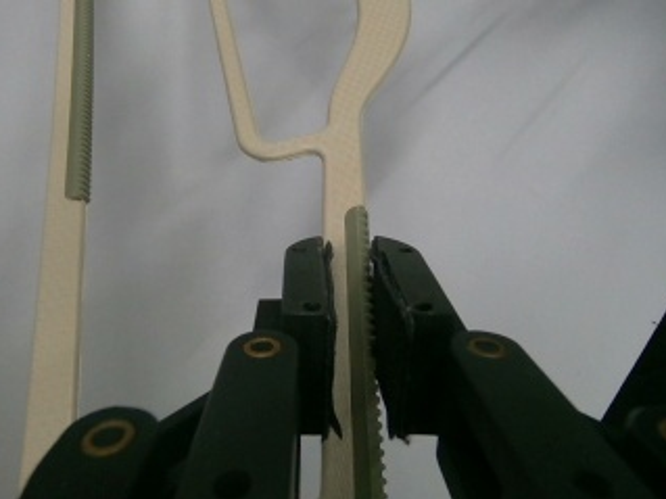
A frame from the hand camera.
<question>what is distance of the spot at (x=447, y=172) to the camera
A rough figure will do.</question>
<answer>roughly 20 cm</answer>
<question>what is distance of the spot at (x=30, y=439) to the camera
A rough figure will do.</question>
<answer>roughly 8 cm</answer>
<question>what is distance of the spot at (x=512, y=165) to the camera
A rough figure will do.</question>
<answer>roughly 21 cm</answer>
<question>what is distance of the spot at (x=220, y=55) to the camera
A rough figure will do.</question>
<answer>roughly 20 cm</answer>
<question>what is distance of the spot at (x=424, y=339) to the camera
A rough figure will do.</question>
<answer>roughly 8 cm</answer>
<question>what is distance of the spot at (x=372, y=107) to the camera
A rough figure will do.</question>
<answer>roughly 21 cm</answer>
